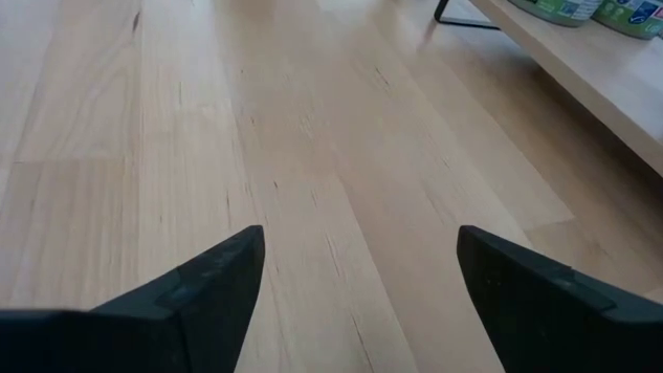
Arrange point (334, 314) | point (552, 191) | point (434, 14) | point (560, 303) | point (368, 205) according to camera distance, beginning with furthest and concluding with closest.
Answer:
point (434, 14)
point (552, 191)
point (368, 205)
point (334, 314)
point (560, 303)

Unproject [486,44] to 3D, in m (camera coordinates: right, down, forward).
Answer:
(0.160, -0.146, 0.349)

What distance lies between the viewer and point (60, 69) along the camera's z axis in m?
0.194

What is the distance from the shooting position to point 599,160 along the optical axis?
26.0 cm

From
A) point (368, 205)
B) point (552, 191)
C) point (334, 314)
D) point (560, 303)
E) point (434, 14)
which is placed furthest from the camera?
point (434, 14)

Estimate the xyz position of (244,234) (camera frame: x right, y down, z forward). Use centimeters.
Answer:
(-2.5, 1.4, 9.7)

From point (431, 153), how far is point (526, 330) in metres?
0.154

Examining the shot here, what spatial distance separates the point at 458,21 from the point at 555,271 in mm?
364

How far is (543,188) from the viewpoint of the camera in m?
0.225

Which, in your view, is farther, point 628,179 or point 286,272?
point 628,179

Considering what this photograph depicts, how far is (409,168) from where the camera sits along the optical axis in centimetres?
20.8

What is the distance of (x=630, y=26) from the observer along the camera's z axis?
0.328m

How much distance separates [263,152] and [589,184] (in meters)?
0.226

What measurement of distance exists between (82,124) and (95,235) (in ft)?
0.225

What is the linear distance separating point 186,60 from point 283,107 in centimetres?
7.3

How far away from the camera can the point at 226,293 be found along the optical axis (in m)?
0.077

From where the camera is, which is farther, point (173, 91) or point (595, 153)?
point (595, 153)

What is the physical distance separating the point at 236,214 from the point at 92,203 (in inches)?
2.43

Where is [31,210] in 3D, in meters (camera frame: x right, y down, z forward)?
(-0.126, 0.010, 0.143)

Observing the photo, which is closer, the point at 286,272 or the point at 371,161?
the point at 286,272

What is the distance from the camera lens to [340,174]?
7.60 inches

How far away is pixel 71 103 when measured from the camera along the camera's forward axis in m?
0.182

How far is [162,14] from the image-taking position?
9.86 inches
